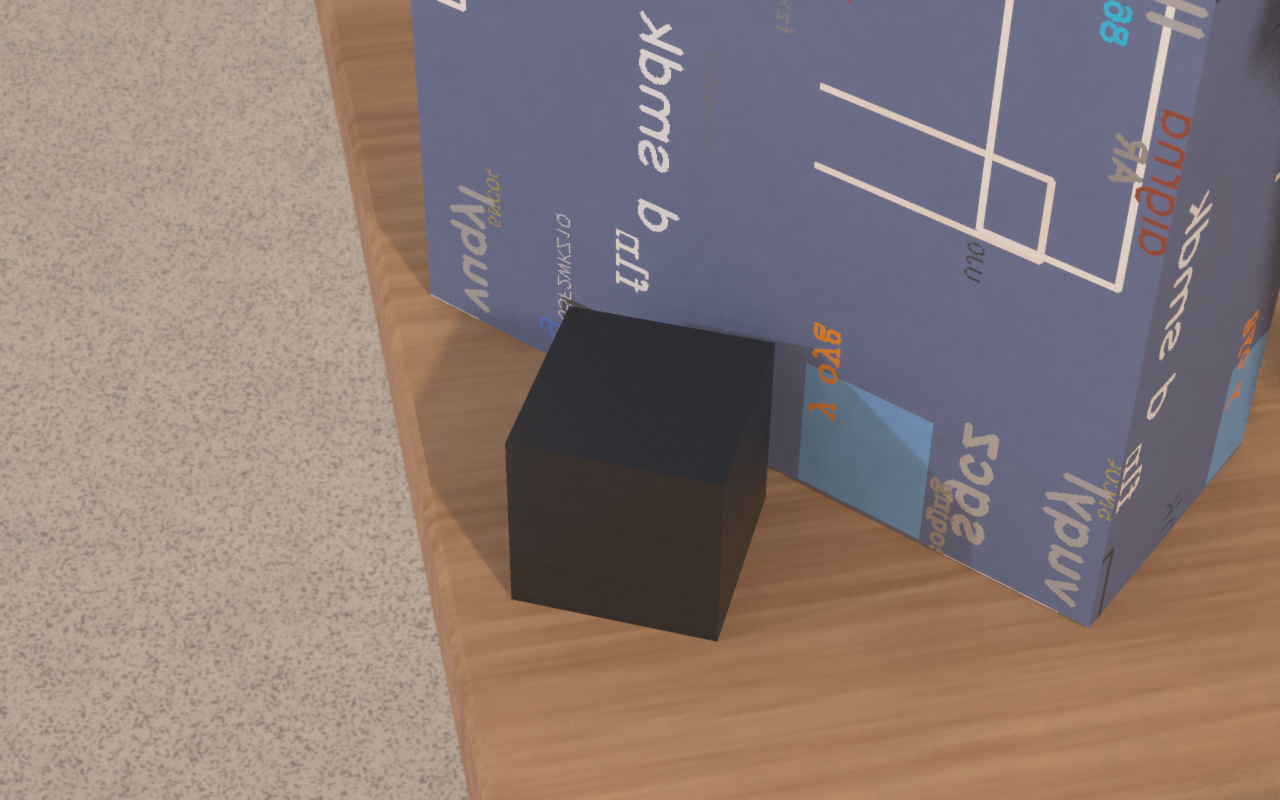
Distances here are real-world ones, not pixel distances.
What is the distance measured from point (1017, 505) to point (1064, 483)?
0.042 ft

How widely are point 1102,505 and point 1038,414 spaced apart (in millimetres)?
20

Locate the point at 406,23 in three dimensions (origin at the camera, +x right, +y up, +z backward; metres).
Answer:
(-0.058, 0.093, -0.567)

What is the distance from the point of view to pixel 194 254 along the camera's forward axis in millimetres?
1953

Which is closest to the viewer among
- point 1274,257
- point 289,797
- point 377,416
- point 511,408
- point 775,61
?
point 775,61

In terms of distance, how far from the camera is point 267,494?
68.20 inches

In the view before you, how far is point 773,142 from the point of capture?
398 millimetres

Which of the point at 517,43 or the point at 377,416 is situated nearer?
the point at 517,43

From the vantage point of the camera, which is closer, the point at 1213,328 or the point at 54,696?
the point at 1213,328

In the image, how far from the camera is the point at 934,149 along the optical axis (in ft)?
1.23

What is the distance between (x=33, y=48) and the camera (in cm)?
219.1

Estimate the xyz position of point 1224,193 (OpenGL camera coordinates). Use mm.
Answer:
(95, 33, -371)

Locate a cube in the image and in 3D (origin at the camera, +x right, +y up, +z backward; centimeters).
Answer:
[639, 471], at (0.0, -1.2, -39.0)

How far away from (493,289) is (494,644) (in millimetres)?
89

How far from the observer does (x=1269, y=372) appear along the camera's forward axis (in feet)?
1.54

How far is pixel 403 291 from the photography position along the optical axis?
0.49m

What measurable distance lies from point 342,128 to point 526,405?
0.599ft

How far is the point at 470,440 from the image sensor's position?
45.2cm
